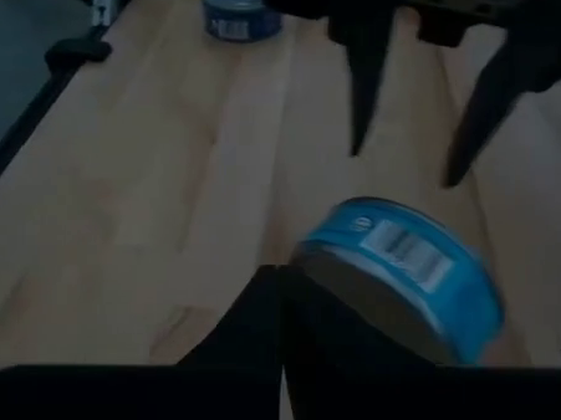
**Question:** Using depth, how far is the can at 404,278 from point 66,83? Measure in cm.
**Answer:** About 34.1 cm apart.

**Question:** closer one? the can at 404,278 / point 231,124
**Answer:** Should be the can at 404,278.

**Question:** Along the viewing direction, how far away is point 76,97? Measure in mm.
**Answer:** It's 335 mm away.

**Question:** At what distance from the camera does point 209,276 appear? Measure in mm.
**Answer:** That's 231 mm.

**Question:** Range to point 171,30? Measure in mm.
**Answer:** I'd estimate 415 mm.

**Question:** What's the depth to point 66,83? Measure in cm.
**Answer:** I'd estimate 34.6 cm.

